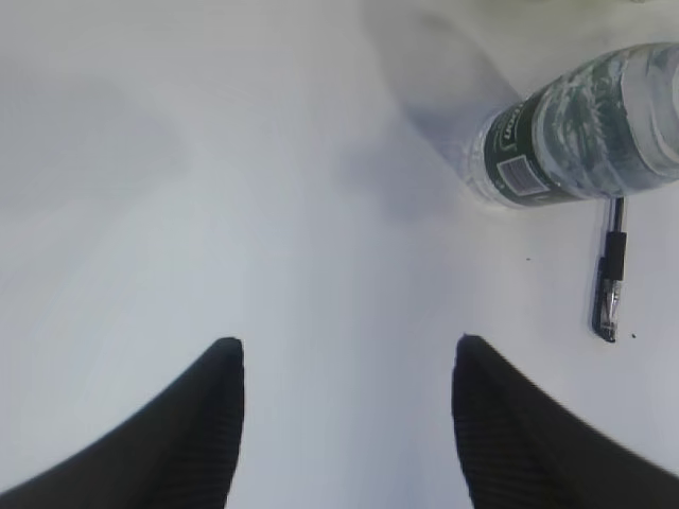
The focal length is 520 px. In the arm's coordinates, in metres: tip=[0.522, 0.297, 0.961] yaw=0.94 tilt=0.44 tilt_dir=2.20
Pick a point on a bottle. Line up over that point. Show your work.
Bottle: pixel (595, 135)
Going straight down, the gripper lands at: (298, 307)
Error right in the picture ≈ 0.106 m
Error up in the picture ≈ 0.076 m
Picture right, in the arm's axes = (cos(yaw), sin(yaw)) = (cos(0.94), sin(0.94)) = (0.590, 0.808)
Picture up, in the arm's axes = (-sin(yaw), cos(yaw)) = (-0.808, 0.590)
Move = error right · picture right + error up · picture up = 0.106 · (0.590, 0.808) + 0.076 · (-0.808, 0.590) = (0.001, 0.130) m
Target = tip + move = (0.522, 0.297) + (0.001, 0.130) = (0.523, 0.427) m
Distance to move = √(0.001² + 0.130²) = 0.130 m
Lined up already (within 0.02 m)? 0.130 ≥ 0.02, so no
